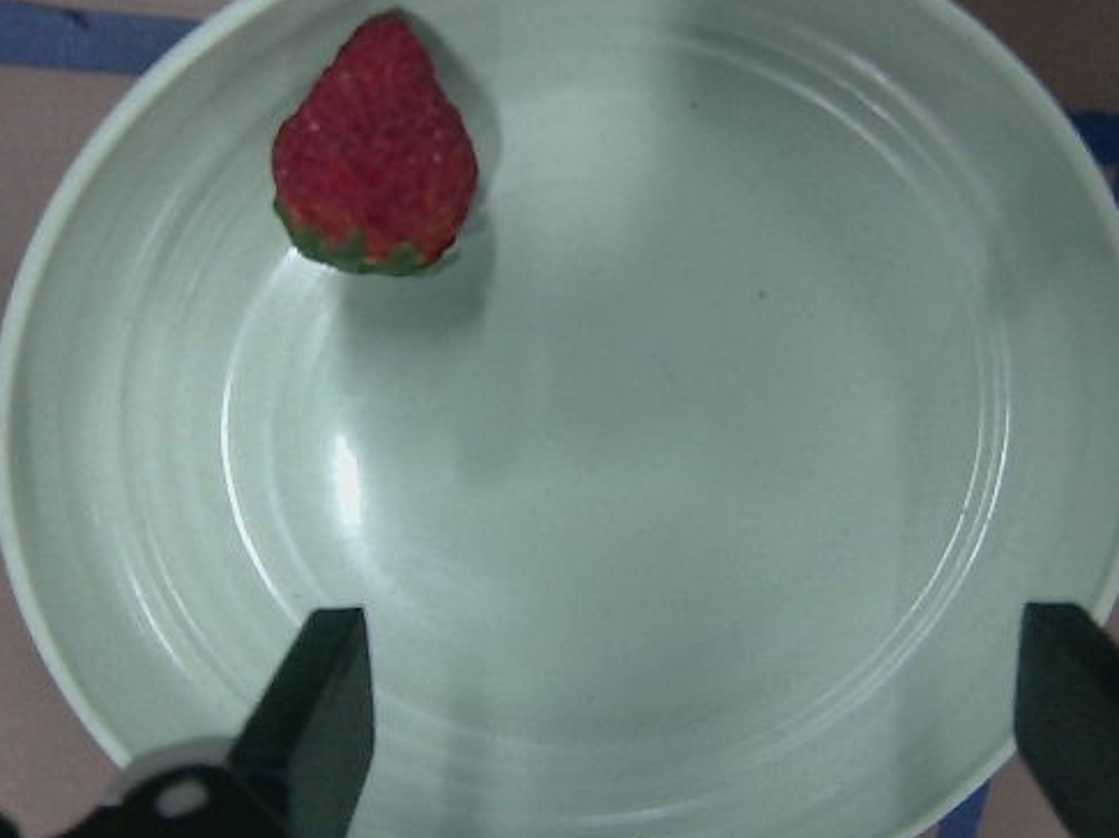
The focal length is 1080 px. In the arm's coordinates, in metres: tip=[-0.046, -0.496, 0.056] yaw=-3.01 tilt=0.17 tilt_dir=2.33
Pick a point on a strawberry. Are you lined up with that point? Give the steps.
Strawberry: at (374, 164)
Going straight down, the gripper lands at: (655, 492)
Offset right in the picture ≈ -0.043 m
Offset up in the picture ≈ 0.065 m
Picture right, in the arm's axes = (cos(yaw), sin(yaw)) = (cos(-3.01), sin(-3.01)) = (-0.991, -0.131)
Picture up, in the arm's axes = (-sin(yaw), cos(yaw)) = (0.131, -0.991)
Move = offset right × picture right + offset up × picture up = -0.043 × (-0.991, -0.131) + 0.065 × (0.131, -0.991) = (0.051, -0.059) m
Goal = tip + move = (-0.046, -0.496) + (0.051, -0.059) = (0.005, -0.555) m
Distance to move = √(0.051² + (-0.059)²) = 0.078 m
Lined up (within 0.02 m)? 0.078 ≥ 0.02, so no
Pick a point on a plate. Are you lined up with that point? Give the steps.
Plate: at (696, 486)
Going straight down, the gripper lands at: (655, 492)
Offset right in the picture ≈ 0.008 m
Offset up in the picture ≈ 0.000 m
Picture right, in the arm's axes = (cos(yaw), sin(yaw)) = (cos(-3.01), sin(-3.01)) = (-0.991, -0.131)
Picture up, in the arm's axes = (-sin(yaw), cos(yaw)) = (0.131, -0.991)
Move = offset right × picture right + offset up × picture up = 0.008 × (-0.991, -0.131) + 0.000 × (0.131, -0.991) = (-0.008, -0.001) m
Goal = tip + move = (-0.046, -0.496) + (-0.008, -0.001) = (-0.054, -0.497) m
Distance to move = √((-0.008)² + (-0.001)²) = 0.008 m
Lined up (within 0.02 m)? 0.008 < 0.02, so yes
